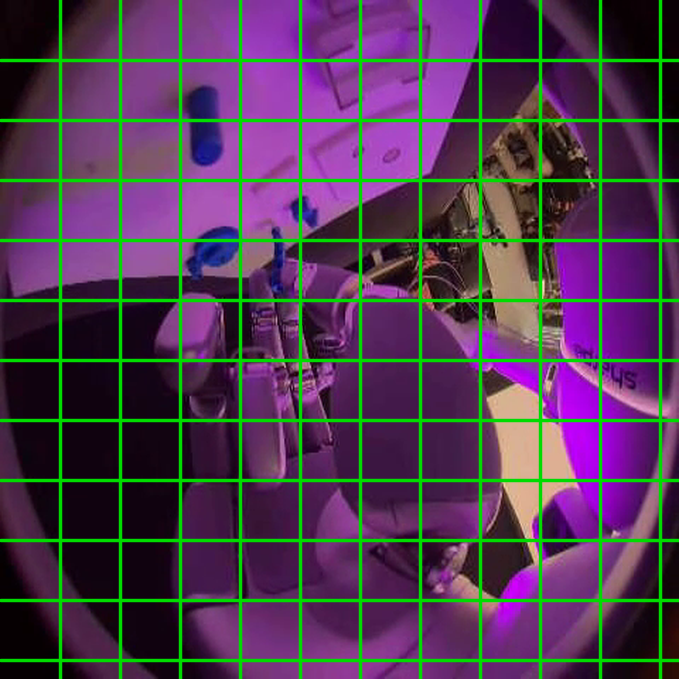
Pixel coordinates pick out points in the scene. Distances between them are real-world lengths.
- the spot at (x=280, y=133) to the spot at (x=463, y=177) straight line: 15.7 inches.
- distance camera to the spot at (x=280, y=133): 4.4 inches.
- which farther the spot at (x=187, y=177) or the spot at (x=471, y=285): The spot at (x=471, y=285).
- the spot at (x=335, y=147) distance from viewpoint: 5.7 inches.
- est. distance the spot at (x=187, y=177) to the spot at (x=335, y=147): 5.2 inches.
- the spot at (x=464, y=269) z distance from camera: 47.5 inches.
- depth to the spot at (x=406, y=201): 13.6 inches.
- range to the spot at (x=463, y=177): 11.6 inches.
